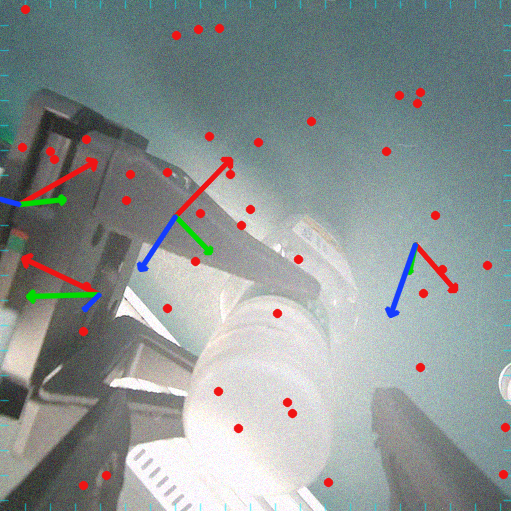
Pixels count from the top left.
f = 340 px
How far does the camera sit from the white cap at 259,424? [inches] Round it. 3 inches
